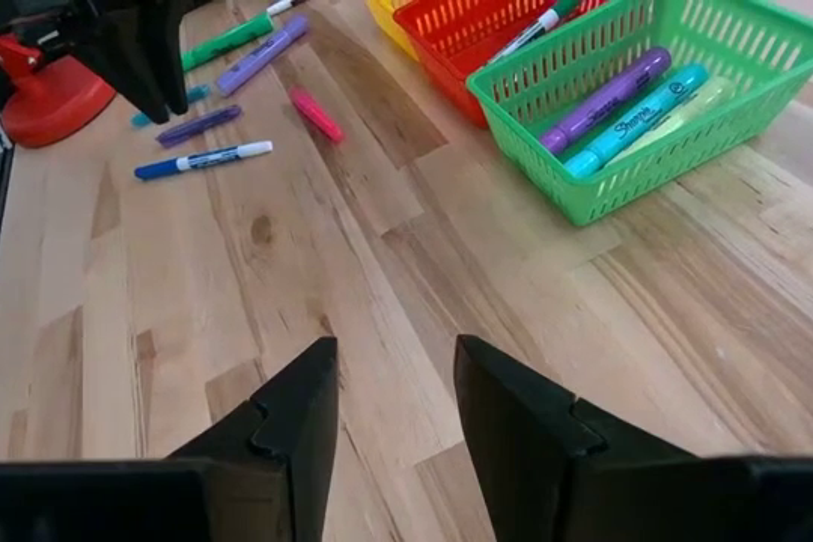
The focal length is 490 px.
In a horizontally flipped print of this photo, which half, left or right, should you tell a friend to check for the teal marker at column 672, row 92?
Left
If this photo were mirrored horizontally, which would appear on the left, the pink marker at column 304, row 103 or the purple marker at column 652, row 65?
The purple marker
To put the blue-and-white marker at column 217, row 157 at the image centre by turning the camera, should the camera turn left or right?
Left
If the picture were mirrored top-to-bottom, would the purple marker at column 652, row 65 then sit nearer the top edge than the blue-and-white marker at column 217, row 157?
No
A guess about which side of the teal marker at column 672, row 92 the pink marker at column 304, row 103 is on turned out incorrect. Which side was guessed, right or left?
Right
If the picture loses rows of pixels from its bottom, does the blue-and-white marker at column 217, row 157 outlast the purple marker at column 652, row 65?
No
